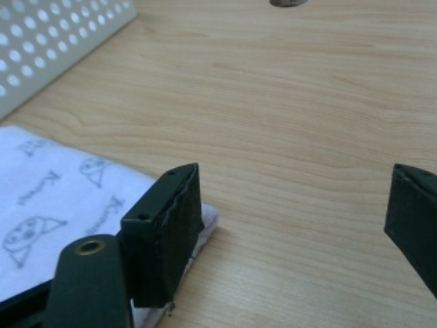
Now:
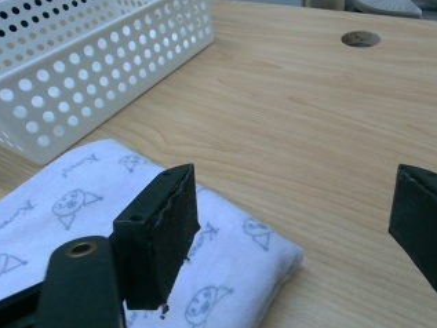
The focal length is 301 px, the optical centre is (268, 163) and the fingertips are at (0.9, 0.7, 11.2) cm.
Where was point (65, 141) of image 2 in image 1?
out of view
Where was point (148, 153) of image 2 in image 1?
[61, 138]
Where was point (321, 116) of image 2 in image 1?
[247, 78]
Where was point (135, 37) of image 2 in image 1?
[33, 12]
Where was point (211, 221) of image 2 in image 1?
[116, 193]
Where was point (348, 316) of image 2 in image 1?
[268, 270]
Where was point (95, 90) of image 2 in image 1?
out of view
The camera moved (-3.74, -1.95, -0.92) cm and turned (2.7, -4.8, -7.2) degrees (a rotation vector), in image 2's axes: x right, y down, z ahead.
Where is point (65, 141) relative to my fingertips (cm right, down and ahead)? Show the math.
Match in image 1: out of view, so can't triangulate
Estimated depth: about 27.3 cm
Right of the camera: about -18.6 cm
Down from the camera: about -2.1 cm
From the fingertips = (right, down, depth) - fingertips = (-18.6, -2.1, 27.3) - (0.9, 0.7, 11.2) = (-19.5, -2.8, 16.1) cm
Would closing now pinch that exact spot? no
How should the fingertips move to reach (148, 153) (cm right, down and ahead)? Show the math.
Match in image 1: (61, 138)
Lens distortion: small
Corrected for the turn = (61, 138) rotated by (-2.7, 4.8, 7.2) degrees = (101, 130)
Disparity in x = 101 - 148 = -47 px
Pixels from centre = 101 - 268 = -167 px
Depth = (focal length * move right - pixels from centre * move ahead) / disparity = (301 * (-3.74) - (-167) * (-0.92)) / (-47) = (-1125.74 - 153.64) / (-47) = -1279.38 / (-47) = 27.2 cm
Right of the camera = (x - centre x) * depth / focal length = (148 - 268) * 27.2 / 301 = -10.8 cm
Down from the camera = (y - centre y) * depth / focal length = (153 - 163) * 27.2 / 301 = -0.9 cm
From the fingertips = (right, down, depth) - fingertips = (-10.8, -0.9, 27.2) - (0.9, 0.7, 11.2) = (-11.7, -1.6, 16.0) cm
Would closing now pinch that exact spot? no
